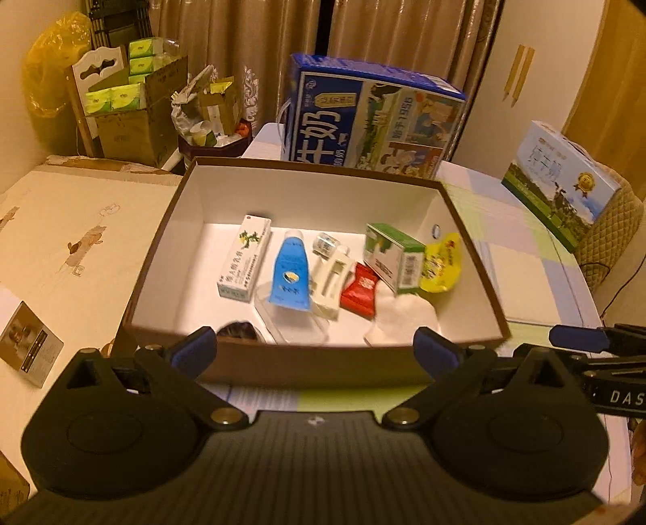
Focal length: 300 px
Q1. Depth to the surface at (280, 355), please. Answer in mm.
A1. The surface at (280, 355) sits about 219 mm away.

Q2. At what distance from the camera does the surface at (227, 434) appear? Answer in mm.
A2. Roughly 53 mm from the viewpoint.

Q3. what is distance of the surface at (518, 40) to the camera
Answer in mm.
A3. Depth: 730 mm.

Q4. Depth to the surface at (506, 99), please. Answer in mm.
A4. Looks like 882 mm.

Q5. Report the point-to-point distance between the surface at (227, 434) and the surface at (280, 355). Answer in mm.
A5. Estimated: 171 mm.

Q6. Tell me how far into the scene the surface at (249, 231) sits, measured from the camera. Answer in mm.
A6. I'd say 399 mm.

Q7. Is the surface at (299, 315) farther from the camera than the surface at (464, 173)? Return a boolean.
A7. False

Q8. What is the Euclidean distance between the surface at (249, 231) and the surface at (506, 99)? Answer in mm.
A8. My estimate is 1124 mm.

